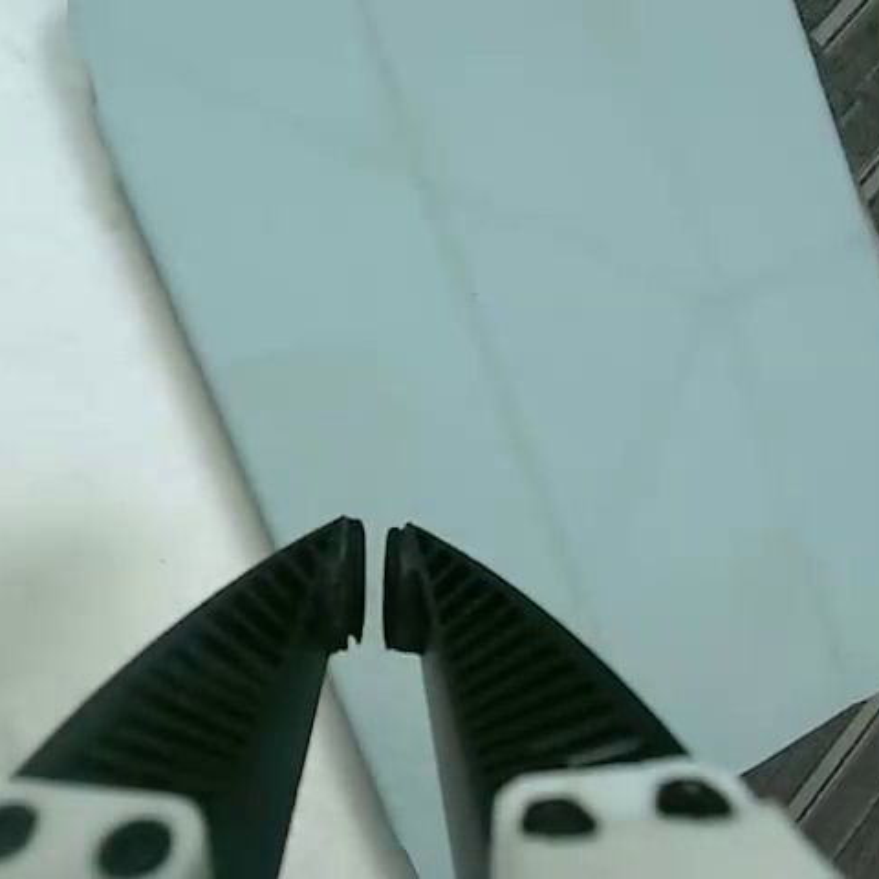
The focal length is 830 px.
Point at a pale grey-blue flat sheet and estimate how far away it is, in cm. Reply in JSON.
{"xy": [553, 367], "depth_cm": 22.0}
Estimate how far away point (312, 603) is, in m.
0.113
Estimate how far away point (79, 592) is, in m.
0.201
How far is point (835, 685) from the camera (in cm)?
23.9
